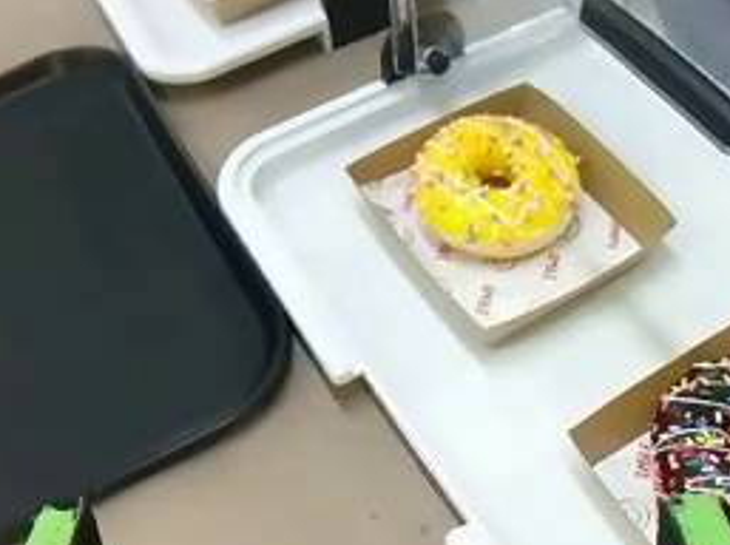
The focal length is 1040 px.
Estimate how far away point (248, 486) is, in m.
0.516
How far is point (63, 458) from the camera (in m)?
0.520
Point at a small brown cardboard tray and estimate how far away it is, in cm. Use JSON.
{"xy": [495, 299], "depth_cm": 54.0}
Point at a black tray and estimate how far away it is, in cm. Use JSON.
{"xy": [41, 319], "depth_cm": 58.1}
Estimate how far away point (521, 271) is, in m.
0.550
